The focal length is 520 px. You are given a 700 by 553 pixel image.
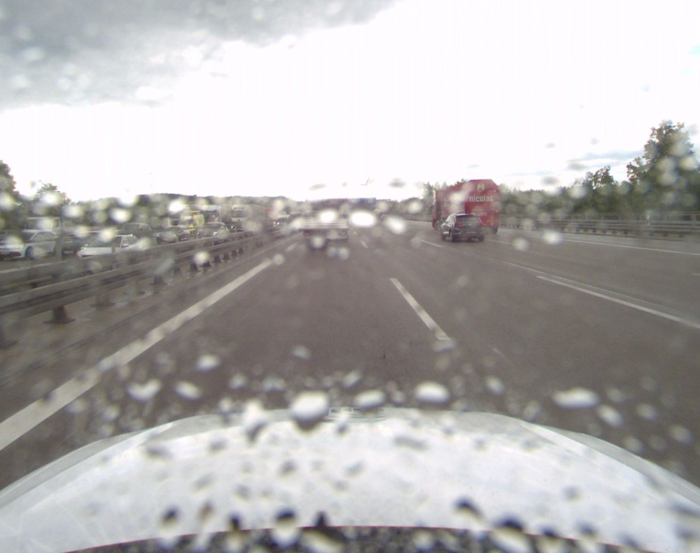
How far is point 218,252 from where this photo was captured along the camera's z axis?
1531cm

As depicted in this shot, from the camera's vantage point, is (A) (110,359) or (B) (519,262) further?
(B) (519,262)

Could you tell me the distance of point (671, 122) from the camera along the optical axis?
2355 inches

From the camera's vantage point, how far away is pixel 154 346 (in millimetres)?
5957

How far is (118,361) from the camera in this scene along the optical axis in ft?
17.6

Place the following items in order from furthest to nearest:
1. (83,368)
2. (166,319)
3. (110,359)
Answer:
(166,319)
(110,359)
(83,368)

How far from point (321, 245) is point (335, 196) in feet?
10.9

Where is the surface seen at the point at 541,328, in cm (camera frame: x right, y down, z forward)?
(238, 61, 669)

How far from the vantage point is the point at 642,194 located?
46189mm

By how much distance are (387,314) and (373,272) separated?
5.51 m

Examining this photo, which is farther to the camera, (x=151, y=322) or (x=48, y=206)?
(x=48, y=206)

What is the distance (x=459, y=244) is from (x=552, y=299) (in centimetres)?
1606

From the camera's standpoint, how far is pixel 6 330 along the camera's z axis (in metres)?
5.94

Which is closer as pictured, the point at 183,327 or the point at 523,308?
the point at 183,327

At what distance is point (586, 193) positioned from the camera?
68.6 metres

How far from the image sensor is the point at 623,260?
15424 millimetres

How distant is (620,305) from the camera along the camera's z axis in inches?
331

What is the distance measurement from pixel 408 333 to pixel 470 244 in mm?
19190

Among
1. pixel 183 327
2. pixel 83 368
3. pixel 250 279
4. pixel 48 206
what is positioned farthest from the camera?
pixel 48 206

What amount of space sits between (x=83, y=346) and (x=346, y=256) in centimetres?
1299

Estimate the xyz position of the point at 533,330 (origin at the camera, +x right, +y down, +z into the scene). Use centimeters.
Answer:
(226, 64, 664)

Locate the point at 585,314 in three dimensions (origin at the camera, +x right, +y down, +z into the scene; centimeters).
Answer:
(336, 51, 767)

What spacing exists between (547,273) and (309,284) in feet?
19.0
